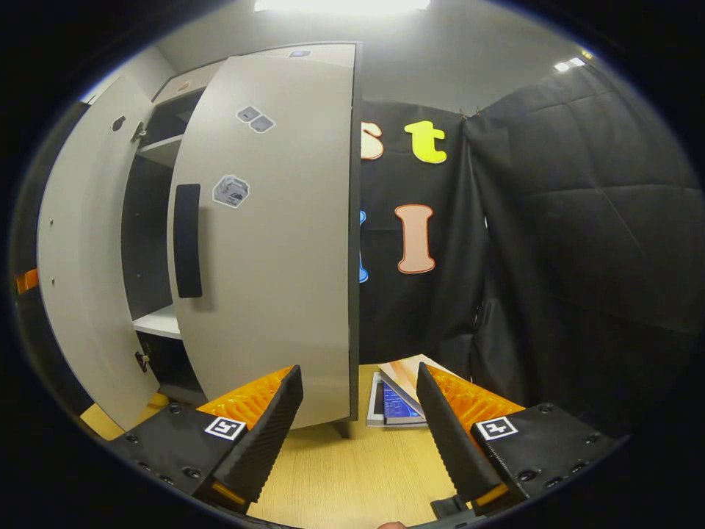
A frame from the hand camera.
Depth-wise, pixel (424, 195) exceeds pixel (550, 308) by 380 mm.
A string stretched from pixel (399, 342) to pixel (544, 202) would measure 845 mm.
The z-distance from the camera to pixel (318, 378) is 337 mm.
The camera sees pixel (376, 317) at a depth of 930 mm.
The distance between the camera and pixel (399, 342) comes out to 948 mm.
Comparing pixel (376, 201) and pixel (544, 202), the more distant object is pixel (376, 201).
